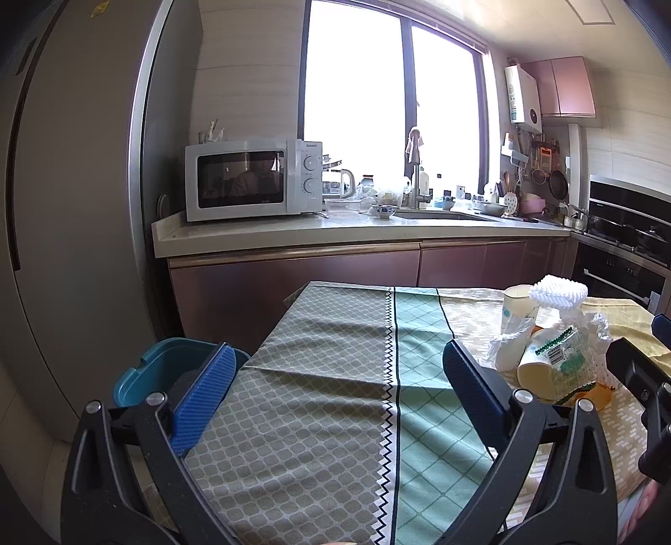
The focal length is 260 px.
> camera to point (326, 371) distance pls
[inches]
10.4 inches
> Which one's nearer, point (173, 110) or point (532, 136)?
point (173, 110)
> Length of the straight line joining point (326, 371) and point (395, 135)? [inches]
56.6 inches
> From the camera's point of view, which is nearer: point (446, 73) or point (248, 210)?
point (248, 210)
